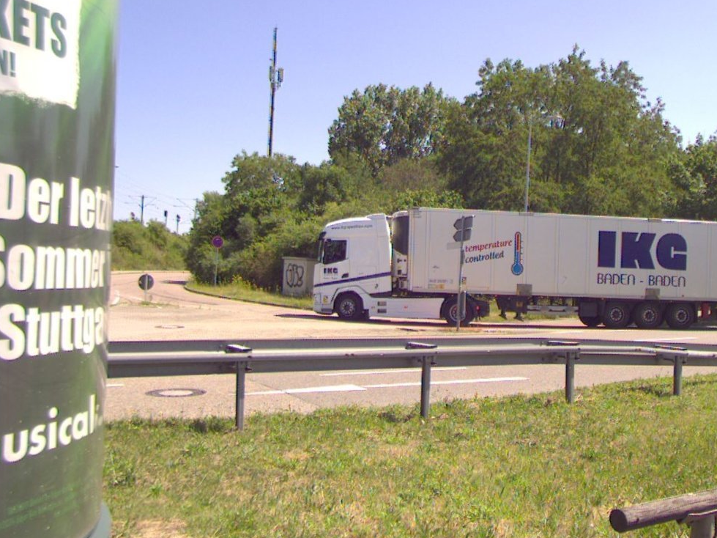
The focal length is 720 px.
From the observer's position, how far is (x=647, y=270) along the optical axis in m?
26.3

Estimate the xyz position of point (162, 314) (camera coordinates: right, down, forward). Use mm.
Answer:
(-6052, 1369, 22823)

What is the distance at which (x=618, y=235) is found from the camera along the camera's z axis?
86.0 feet

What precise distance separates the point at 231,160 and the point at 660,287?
36535 mm

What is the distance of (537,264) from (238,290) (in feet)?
53.5

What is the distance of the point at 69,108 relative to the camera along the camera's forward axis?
79.8 inches

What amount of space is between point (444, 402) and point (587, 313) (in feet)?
72.0

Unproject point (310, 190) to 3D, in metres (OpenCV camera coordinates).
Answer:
(-3.14, -4.99, 48.05)

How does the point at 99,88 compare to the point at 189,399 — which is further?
the point at 189,399

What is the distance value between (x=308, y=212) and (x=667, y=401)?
125 feet

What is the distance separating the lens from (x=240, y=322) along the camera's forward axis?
20.6 m

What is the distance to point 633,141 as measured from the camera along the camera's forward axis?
47.8m

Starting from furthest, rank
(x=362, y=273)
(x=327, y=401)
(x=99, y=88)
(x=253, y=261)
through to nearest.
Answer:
1. (x=253, y=261)
2. (x=362, y=273)
3. (x=327, y=401)
4. (x=99, y=88)

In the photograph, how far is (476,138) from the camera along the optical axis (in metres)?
40.2

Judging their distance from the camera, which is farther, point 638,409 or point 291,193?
point 291,193

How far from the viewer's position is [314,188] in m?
47.6

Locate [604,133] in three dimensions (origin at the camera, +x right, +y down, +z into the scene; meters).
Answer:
(14.83, -7.78, 42.70)

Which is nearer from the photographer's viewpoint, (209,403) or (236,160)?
(209,403)

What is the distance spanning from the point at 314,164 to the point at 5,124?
47020 millimetres

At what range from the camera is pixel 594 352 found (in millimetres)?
9181

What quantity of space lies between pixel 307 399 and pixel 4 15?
7330 mm

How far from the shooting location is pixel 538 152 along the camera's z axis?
142 ft

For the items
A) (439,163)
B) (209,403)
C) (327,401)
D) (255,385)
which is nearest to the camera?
(327,401)
